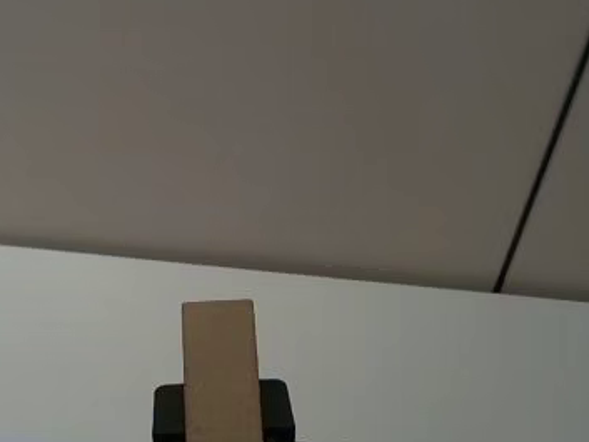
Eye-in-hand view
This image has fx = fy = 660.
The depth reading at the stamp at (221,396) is 16.0 cm.
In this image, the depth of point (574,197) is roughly 39.8 cm.
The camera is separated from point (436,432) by 35.4 cm.
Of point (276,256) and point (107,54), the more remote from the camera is point (276,256).
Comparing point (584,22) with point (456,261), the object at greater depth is point (456,261).
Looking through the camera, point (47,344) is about 36.5 cm away.
